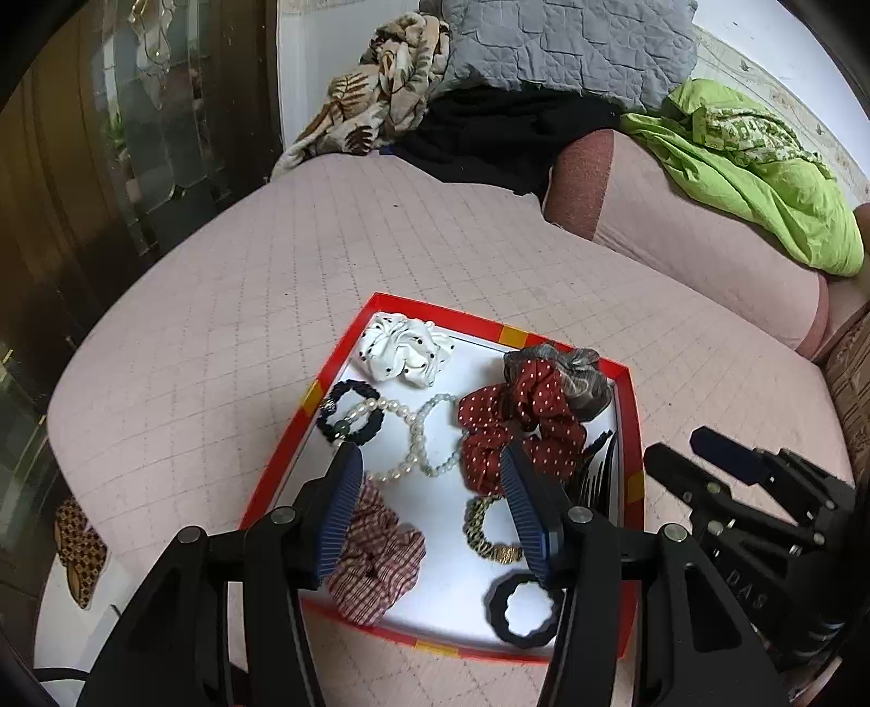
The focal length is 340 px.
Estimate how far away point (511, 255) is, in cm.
44.9
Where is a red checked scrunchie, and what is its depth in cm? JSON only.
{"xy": [376, 554], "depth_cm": 16.9}
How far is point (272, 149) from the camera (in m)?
0.839
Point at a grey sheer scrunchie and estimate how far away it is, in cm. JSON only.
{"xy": [576, 374], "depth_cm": 22.2}
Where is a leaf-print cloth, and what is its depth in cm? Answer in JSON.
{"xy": [380, 98], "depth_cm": 55.5}
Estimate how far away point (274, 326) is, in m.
0.320
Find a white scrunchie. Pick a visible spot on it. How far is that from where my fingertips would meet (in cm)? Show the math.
Where the fingertips would meet: at (432, 450), depth ≈ 13.1 cm
White scrunchie: at (405, 348), depth ≈ 24.5 cm
Forward = object depth − fingertip depth = 24.5 − 13.1 = 11.4 cm
Right of the fingertips ≈ -2.0 cm
Down from the fingertips ≈ -4.6 cm
Distance = √(forward² + right² + down²) = √(11.4² + (-2.0)² + (-4.6)²) = 12.5 cm
